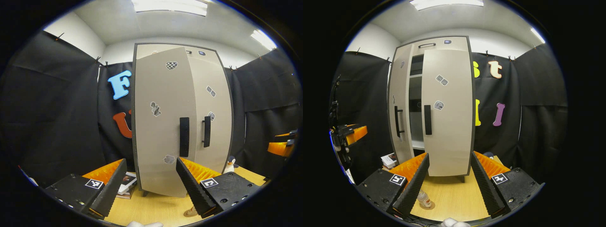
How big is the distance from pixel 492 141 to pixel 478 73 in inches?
35.92

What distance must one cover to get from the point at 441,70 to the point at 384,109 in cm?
65.9

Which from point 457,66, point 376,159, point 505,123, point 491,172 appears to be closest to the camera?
point 491,172

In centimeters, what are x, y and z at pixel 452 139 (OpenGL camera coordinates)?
(-0.9, -14.6, -46.0)

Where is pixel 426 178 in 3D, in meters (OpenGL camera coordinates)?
(-0.196, -0.546, -0.518)

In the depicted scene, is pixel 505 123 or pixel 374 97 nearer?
pixel 374 97

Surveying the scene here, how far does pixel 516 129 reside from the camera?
998mm

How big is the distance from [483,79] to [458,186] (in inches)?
45.52

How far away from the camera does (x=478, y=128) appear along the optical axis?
1017 mm

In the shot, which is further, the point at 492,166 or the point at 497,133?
the point at 497,133

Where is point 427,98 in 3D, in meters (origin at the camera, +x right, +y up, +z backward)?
(-0.127, 0.080, -0.436)

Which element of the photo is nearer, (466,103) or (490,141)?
(466,103)

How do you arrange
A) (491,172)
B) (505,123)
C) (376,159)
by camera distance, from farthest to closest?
(505,123), (376,159), (491,172)

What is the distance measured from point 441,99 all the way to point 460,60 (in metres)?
0.266

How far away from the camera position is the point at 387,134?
736mm

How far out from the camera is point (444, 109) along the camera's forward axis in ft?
1.458

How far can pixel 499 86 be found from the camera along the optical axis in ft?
3.225

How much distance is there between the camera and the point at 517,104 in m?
0.976

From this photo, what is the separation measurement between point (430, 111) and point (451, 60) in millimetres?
320

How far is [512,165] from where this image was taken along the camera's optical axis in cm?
97.2

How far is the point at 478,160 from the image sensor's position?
11.1 cm

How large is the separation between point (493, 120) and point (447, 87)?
2.547ft

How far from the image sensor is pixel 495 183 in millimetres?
54
